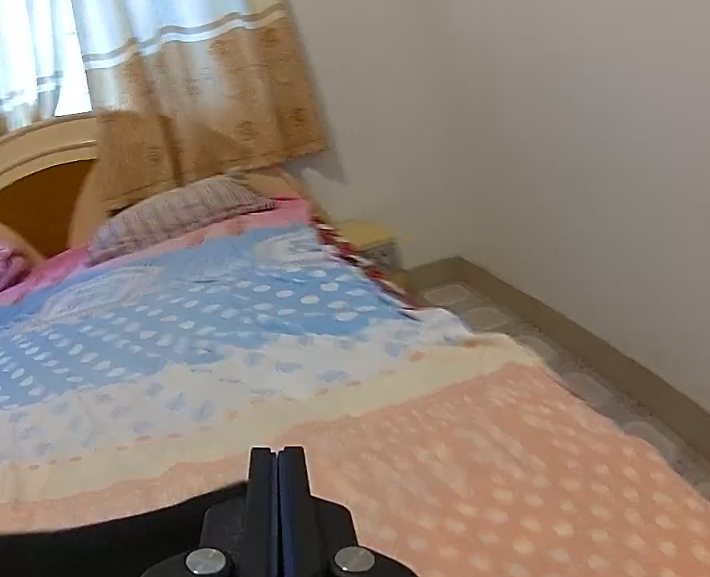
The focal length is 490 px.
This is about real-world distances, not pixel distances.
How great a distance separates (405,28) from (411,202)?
2.424ft

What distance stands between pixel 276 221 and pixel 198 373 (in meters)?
0.82

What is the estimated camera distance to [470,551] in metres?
0.23

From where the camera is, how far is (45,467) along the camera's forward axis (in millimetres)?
433

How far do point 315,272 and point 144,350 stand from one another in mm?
331

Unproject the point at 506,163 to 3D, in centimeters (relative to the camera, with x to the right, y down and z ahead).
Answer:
(52.4, -42.7, 159.3)

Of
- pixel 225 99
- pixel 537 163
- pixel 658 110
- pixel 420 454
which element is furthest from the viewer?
pixel 225 99

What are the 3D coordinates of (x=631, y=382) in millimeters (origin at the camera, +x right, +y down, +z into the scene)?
(841, 253, 1290)

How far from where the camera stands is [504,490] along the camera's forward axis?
10.62 inches

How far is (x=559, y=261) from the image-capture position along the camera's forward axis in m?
1.49

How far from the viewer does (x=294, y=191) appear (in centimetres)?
177.7

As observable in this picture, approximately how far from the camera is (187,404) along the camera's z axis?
0.50 metres

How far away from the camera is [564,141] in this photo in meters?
1.27

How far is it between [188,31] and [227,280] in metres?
1.20

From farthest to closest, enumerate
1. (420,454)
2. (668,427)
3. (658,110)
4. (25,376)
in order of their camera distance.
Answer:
(668,427) > (658,110) > (25,376) > (420,454)

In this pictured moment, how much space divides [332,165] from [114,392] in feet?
4.96

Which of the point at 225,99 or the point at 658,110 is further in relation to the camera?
the point at 225,99

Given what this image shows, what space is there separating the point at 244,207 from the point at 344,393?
1193 millimetres

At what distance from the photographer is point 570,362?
1527 mm

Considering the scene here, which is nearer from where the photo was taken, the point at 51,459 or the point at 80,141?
the point at 51,459

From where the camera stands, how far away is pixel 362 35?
1.80 meters

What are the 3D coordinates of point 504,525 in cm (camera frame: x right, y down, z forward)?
(8.7, 12.6, 24.1)

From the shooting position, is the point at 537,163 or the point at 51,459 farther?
the point at 537,163
